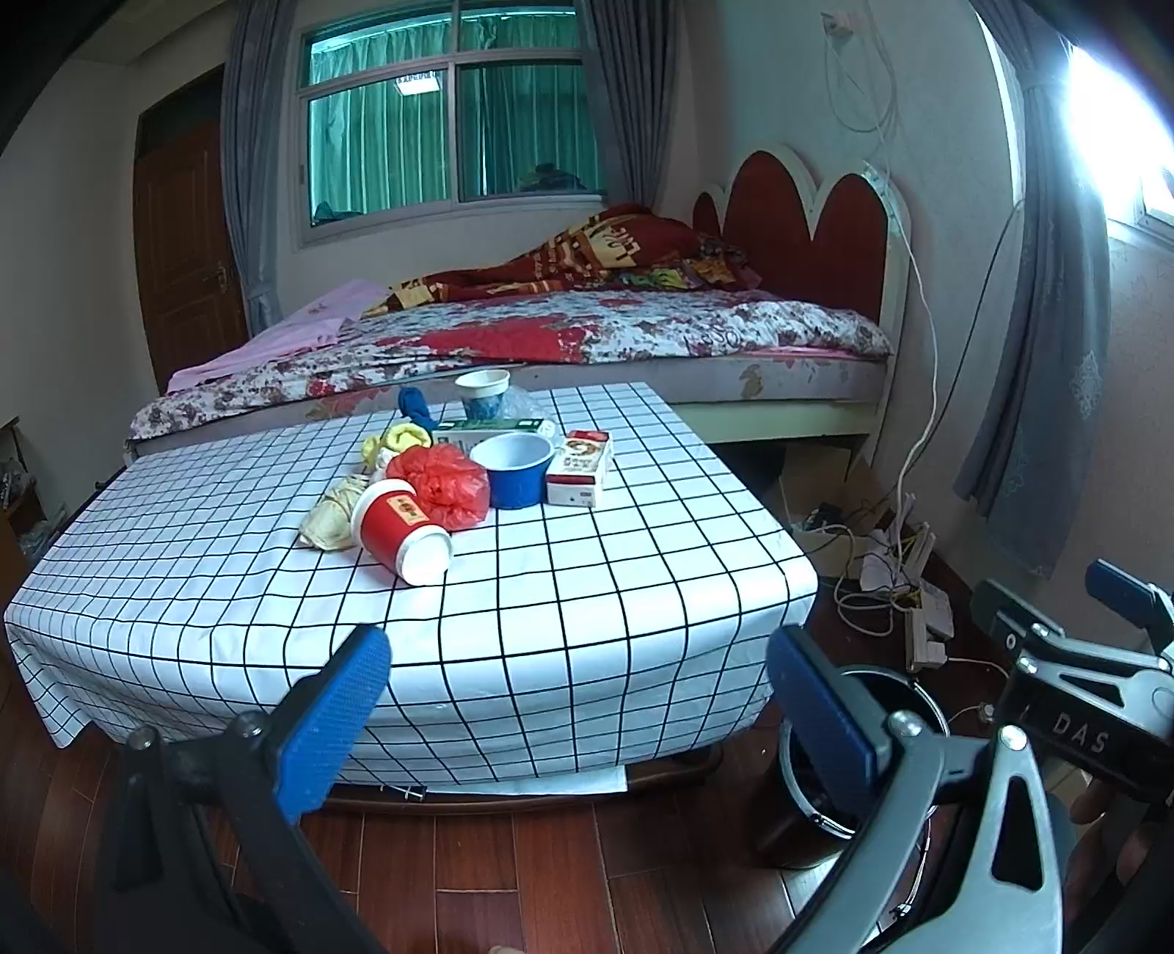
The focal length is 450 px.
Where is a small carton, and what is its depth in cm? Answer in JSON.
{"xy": [580, 468], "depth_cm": 44.3}
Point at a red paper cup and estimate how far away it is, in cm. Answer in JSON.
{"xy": [400, 530], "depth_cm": 33.8}
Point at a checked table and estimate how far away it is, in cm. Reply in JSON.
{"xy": [588, 588], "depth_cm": 34.6}
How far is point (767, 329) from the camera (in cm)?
86.4
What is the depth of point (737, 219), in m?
1.479
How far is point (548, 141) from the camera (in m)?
1.817
